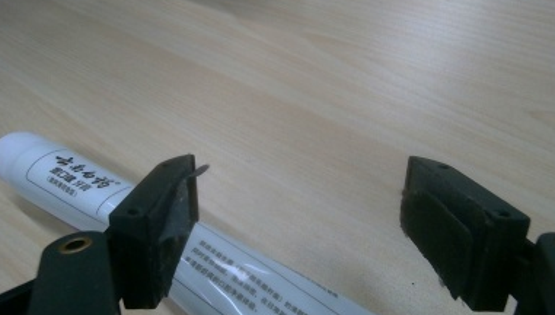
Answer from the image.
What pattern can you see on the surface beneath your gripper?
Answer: It has a light wood-grain pattern with fine streaks.
Tell me the distance from the camera to the white toothpaste tube at pixel (211, 269). Tell me briefly.
Answer: Its depth is about 4.5 inches.
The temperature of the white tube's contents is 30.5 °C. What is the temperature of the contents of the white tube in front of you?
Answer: The contents of the white tube are at 30.5 °C.
Between the white toothpaste tube at pixel (211, 269) and the point at (337, 190), how far is it? Tell me briefly.
Answer: They're about 3.0 inches apart.
Estimate depth: the point at (331, 283). Tell me briefly.
Answer: The camera is 5.4 inches from the point at (331, 283).
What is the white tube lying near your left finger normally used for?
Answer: Cleaning teeth
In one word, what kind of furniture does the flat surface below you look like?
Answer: Table
